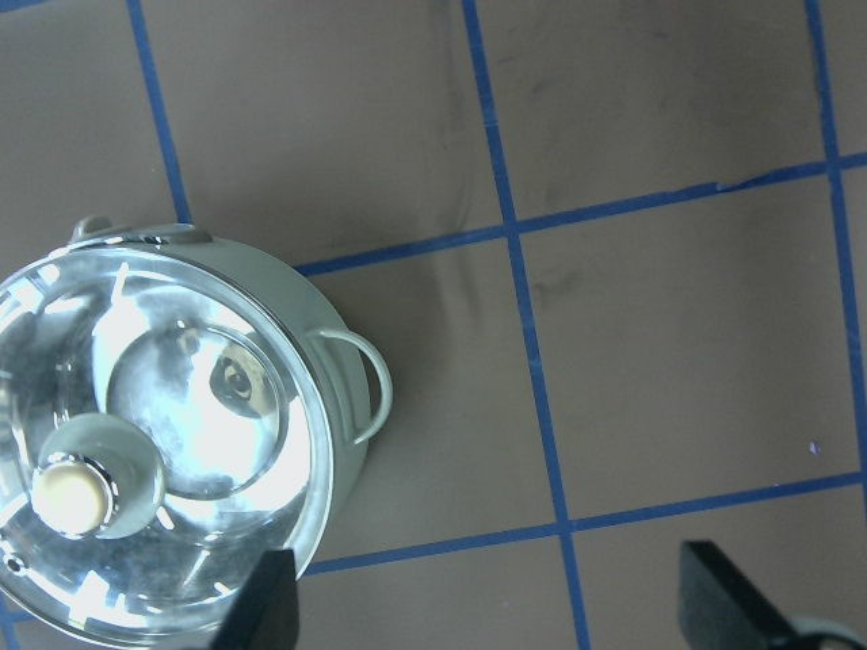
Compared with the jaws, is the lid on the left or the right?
left

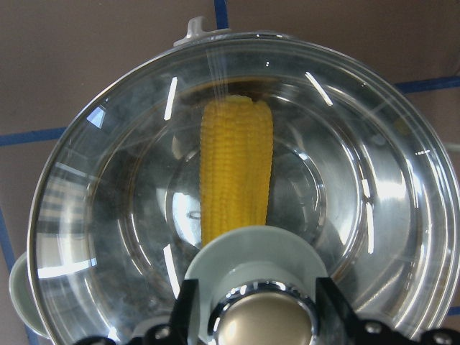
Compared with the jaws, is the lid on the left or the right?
right

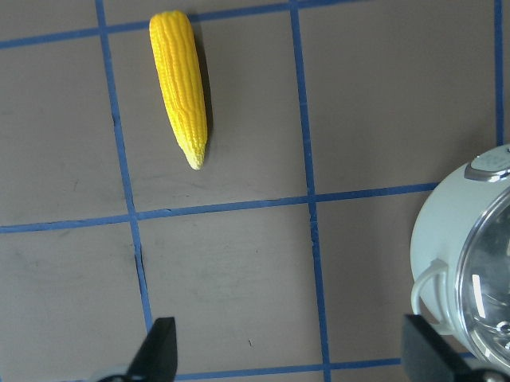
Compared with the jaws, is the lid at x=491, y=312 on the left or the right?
right

